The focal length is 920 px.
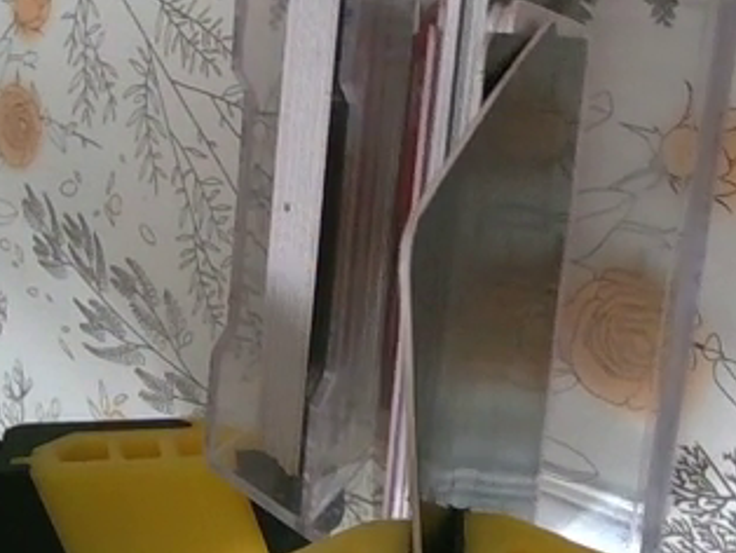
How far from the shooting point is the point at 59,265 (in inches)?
11.59

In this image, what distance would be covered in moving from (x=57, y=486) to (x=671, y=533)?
120 millimetres

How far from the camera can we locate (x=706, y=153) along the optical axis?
16.2 centimetres

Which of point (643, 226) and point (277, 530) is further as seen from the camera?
point (277, 530)

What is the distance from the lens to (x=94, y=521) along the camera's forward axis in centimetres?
18.9

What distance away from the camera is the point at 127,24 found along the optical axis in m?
0.26

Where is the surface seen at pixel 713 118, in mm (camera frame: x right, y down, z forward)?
(63, -29, 161)

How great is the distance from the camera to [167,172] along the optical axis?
257 mm

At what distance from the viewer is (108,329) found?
11.09 inches

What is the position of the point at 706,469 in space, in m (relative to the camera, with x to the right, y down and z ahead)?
(0.063, 0.036, 0.170)

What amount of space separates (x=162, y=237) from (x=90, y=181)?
0.04 meters

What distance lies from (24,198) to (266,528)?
160mm

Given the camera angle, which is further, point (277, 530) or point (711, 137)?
point (277, 530)

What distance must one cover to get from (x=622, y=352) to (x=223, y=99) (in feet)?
0.41

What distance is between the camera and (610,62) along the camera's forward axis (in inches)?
6.74

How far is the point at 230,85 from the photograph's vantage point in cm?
23.8
